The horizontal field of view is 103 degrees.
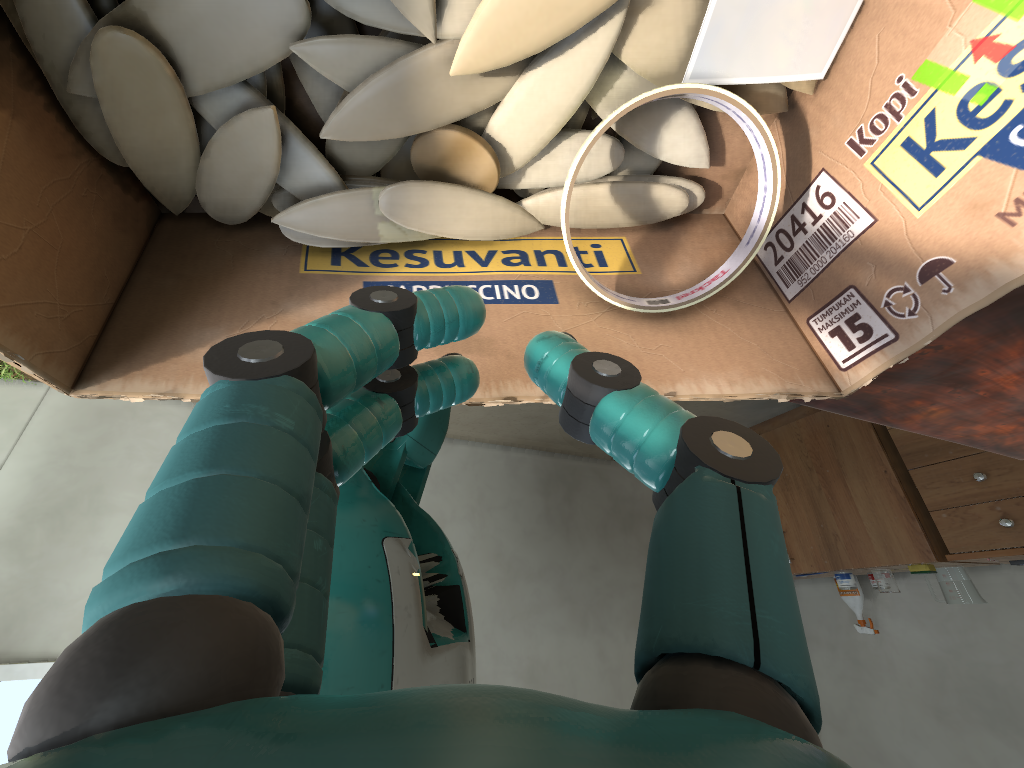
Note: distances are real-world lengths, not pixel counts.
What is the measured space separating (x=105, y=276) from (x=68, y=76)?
0.07m

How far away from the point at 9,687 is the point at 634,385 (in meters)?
2.39

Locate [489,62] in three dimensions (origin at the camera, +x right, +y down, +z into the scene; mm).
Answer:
(-7, -103, 131)

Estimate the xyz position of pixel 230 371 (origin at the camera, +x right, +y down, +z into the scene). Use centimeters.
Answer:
(-4.6, -0.2, 6.7)

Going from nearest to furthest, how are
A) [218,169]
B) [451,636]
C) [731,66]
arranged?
[731,66] → [218,169] → [451,636]

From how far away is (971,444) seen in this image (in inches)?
21.25

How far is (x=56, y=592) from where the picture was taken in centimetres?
153.4

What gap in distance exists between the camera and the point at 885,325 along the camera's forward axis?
15.2cm

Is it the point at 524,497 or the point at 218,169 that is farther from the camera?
the point at 524,497

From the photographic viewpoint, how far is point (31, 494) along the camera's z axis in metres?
1.62

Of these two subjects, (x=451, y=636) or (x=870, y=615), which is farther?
(x=870, y=615)

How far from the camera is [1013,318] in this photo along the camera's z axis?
0.981ft

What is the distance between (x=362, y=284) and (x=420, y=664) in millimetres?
434

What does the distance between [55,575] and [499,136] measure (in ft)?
7.78

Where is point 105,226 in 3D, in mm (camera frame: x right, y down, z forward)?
(-171, -66, 171)

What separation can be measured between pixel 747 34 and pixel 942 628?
288.8cm

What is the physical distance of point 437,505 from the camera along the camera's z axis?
2.27 meters

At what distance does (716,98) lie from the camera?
0.14m

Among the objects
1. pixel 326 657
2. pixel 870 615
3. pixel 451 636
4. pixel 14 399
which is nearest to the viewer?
pixel 326 657

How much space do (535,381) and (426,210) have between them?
0.10 meters

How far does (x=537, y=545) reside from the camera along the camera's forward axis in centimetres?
241.1

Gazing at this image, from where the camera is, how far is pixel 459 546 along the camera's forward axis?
2222mm

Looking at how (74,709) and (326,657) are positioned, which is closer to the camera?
(74,709)
